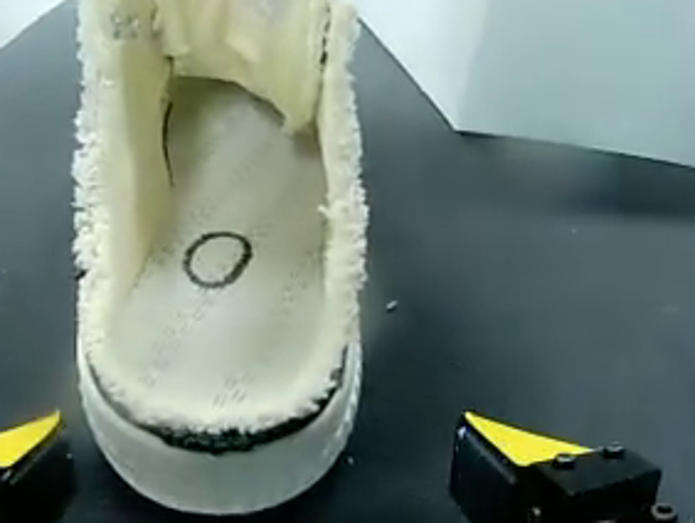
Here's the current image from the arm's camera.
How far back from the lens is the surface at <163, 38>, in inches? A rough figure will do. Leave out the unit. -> 7
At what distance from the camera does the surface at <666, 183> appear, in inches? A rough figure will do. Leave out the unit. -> 14
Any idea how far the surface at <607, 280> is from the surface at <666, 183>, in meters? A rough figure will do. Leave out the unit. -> 0.18
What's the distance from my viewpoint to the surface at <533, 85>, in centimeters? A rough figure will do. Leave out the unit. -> 31
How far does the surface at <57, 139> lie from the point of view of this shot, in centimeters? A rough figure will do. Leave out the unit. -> 24
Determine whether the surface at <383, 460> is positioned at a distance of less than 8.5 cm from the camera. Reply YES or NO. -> NO
